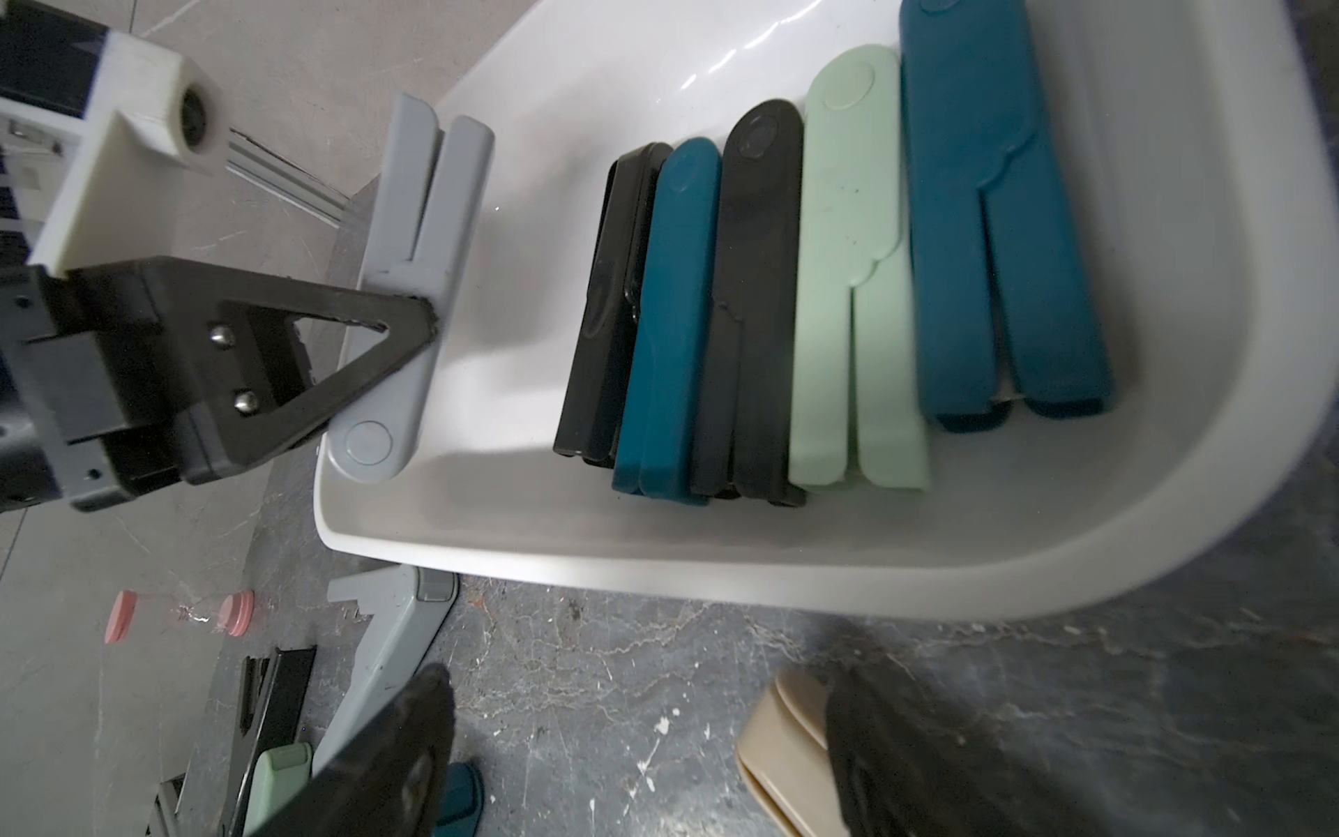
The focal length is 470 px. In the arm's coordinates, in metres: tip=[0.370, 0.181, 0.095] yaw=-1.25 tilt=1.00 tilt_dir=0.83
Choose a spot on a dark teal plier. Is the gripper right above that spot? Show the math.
Dark teal plier: pixel (671, 311)
Going straight down, the gripper lands at: (799, 658)
Offset right in the image ≈ -0.025 m
Offset up in the image ≈ 0.116 m
Image right, in the arm's axes = (cos(yaw), sin(yaw)) = (cos(-1.25), sin(-1.25)) = (0.315, -0.949)
Image up, in the arm's axes = (-sin(yaw), cos(yaw)) = (0.949, 0.315)
Move = offset right × image right + offset up × image up = -0.025 × (0.315, -0.949) + 0.116 × (0.949, 0.315) = (0.102, 0.060) m
New position = tip + move = (0.370, 0.181) + (0.102, 0.060) = (0.472, 0.241) m
Distance to move = √(0.102² + 0.060²) = 0.118 m
Lined up (within 0.02 m)? 0.118 ≥ 0.02, so no
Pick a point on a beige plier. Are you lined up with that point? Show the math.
Beige plier: pixel (782, 739)
Going straight down, the gripper lands at: (799, 658)
Offset right in the image ≈ 0.005 m (measured parallel to the ground, though from here the point appears left of the landing spot)
Offset up in the image ≈ -0.016 m
Image right, in the arm's axes = (cos(yaw), sin(yaw)) = (cos(-1.25), sin(-1.25)) = (0.315, -0.949)
Image up, in the arm's axes = (-sin(yaw), cos(yaw)) = (0.949, 0.315)
Move = offset right × image right + offset up × image up = 0.005 × (0.315, -0.949) + (-0.016) × (0.949, 0.315) = (-0.014, -0.010) m
New position = tip + move = (0.370, 0.181) + (-0.014, -0.010) = (0.356, 0.171) m
Distance to move = √((-0.014)² + (-0.010)²) = 0.017 m
Lined up (within 0.02 m)? 0.017 < 0.02, so yes
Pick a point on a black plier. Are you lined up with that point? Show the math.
Black plier: pixel (608, 305)
Going straight down, the gripper lands at: (799, 658)
Offset right in the image ≈ -0.054 m
Offset up in the image ≈ 0.127 m
Image right, in the arm's axes = (cos(yaw), sin(yaw)) = (cos(-1.25), sin(-1.25)) = (0.315, -0.949)
Image up, in the arm's axes = (-sin(yaw), cos(yaw)) = (0.949, 0.315)
Move = offset right × image right + offset up × image up = -0.054 × (0.315, -0.949) + 0.127 × (0.949, 0.315) = (0.104, 0.091) m
New position = tip + move = (0.370, 0.181) + (0.104, 0.091) = (0.474, 0.272) m
Distance to move = √(0.104² + 0.091²) = 0.138 m
Lined up (within 0.02 m)? 0.138 ≥ 0.02, so no
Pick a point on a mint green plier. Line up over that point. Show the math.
Mint green plier: pixel (847, 268)
Going straight down, the gripper lands at: (799, 658)
Offset right in the image ≈ 0.040 m
Offset up in the image ≈ 0.108 m
Image right, in the arm's axes = (cos(yaw), sin(yaw)) = (cos(-1.25), sin(-1.25)) = (0.315, -0.949)
Image up, in the arm's axes = (-sin(yaw), cos(yaw)) = (0.949, 0.315)
Move = offset right × image right + offset up × image up = 0.040 × (0.315, -0.949) + 0.108 × (0.949, 0.315) = (0.115, -0.004) m
New position = tip + move = (0.370, 0.181) + (0.115, -0.004) = (0.485, 0.177) m
Distance to move = √(0.115² + (-0.004)²) = 0.115 m
Lined up before the move (within 0.02 m)? 0.115 ≥ 0.02, so no
